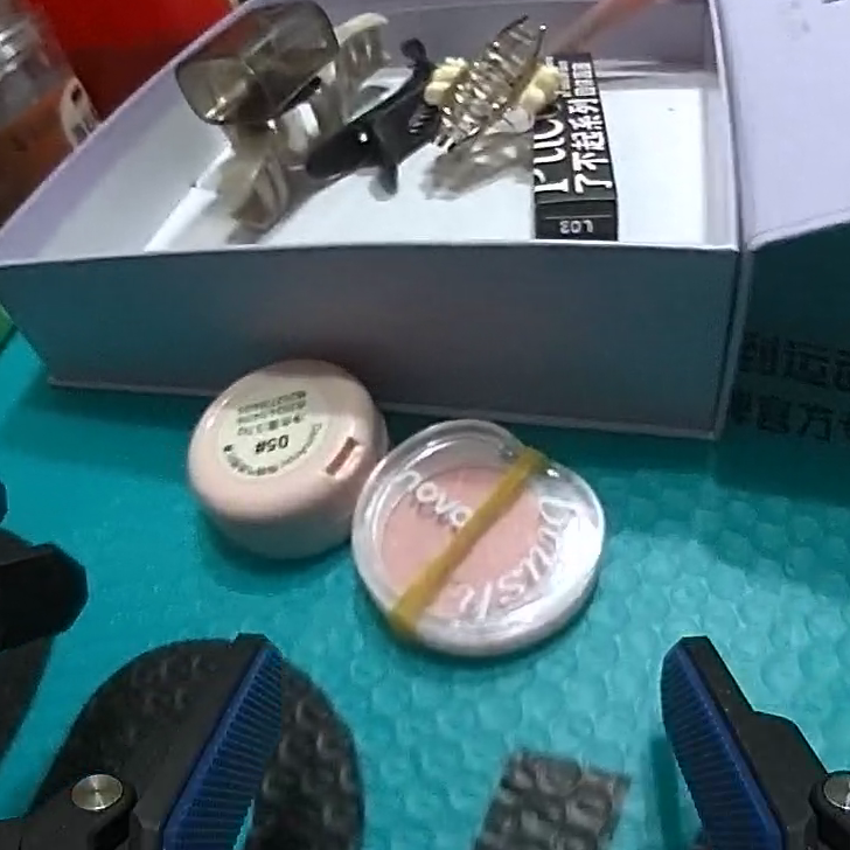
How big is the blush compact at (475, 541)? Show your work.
Physical size ≈ 5.0 cm
Endpoints: (414, 640), (533, 449)
Size in pixels = √((533 − 414)² + (640 − 449)²) = 225 px
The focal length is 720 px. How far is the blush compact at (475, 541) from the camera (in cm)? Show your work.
Depth = focal length × physical size ÷ size in pixels = 720 × 5.0 ÷ 225 = 16.0 cm
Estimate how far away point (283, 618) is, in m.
0.159
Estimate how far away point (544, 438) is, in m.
0.178
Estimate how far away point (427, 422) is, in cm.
18.6
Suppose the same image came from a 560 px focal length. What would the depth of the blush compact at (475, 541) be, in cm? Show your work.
Depth = focal length × physical size ÷ size in pixels = 560 × 5.0 ÷ 225 = 12.4 cm
